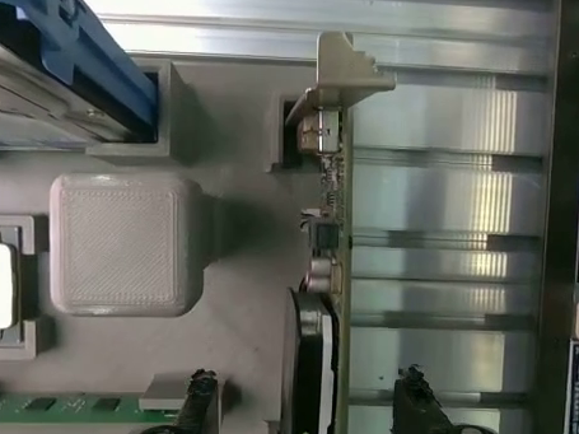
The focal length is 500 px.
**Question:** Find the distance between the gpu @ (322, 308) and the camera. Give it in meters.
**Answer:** 0.167 m

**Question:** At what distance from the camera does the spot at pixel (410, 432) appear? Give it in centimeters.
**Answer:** 12.4 cm

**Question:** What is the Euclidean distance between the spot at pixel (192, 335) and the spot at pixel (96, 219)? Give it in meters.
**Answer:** 0.153 m

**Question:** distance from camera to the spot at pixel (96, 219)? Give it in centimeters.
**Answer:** 9.6 cm

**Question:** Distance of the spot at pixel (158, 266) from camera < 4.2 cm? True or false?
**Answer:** False

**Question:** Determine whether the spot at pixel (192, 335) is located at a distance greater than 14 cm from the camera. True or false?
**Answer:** True

